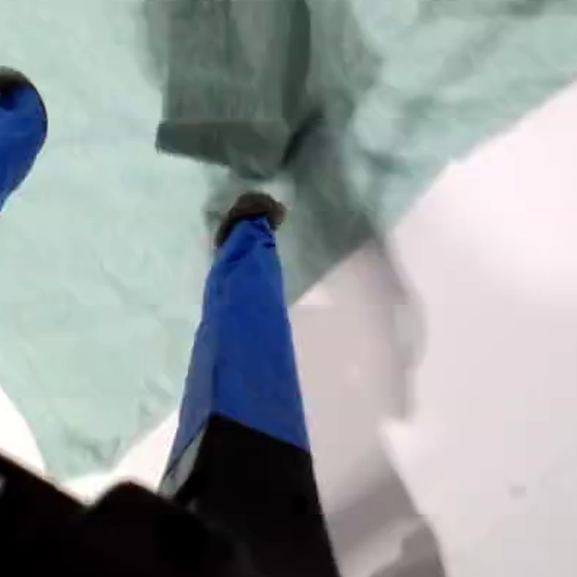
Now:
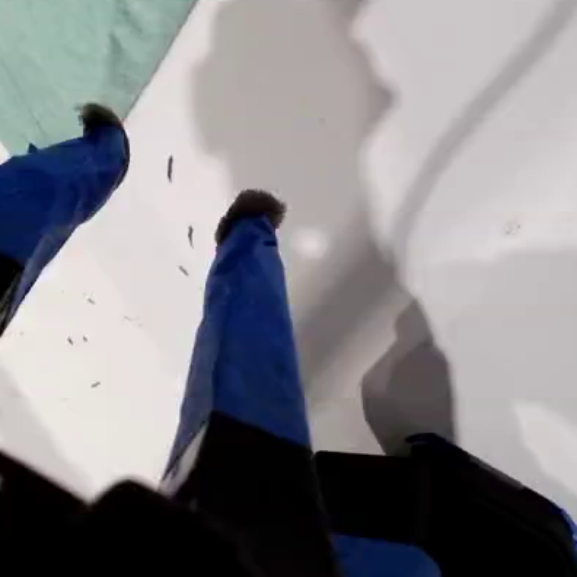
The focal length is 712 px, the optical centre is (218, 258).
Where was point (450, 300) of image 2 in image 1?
[456, 532]
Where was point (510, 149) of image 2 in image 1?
[520, 429]
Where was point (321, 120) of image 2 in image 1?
[342, 378]
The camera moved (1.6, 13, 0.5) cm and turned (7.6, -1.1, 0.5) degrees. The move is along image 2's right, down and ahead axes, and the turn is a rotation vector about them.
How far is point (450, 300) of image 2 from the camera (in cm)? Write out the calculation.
Same point in image 1: (456, 532)
Lens distortion: small
With the camera's turn undone = (456, 532) rotated by (-7.6, 1.1, -0.5) degrees = (490, 647)
Shift in y = 647 - 300 = 347 px
Pixels from centre = 647 - 258 = 389 px
Depth = (focal length * move down - pixels from centre * move ahead) / shift = (712 * 13 - 389 * 0.5) / 347 = (9256 - 194.5) / 347 = 9061.5 / 347 = 26.1 cm
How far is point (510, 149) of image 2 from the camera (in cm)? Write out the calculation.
Same point in image 1: (520, 429)
Lens distortion: small
With the camera's turn undone = (520, 429) rotated by (-7.6, 1.1, -0.5) degrees = (551, 532)
Shift in y = 532 - 149 = 383 px
Pixels from centre = 532 - 258 = 274 px
Depth = (focal length * move down - pixels from centre * move ahead) / shift = (712 * 13 - 274 * 0.5) / 383 = (9256 - 137) / 383 = 9119 / 383 = 23.8 cm
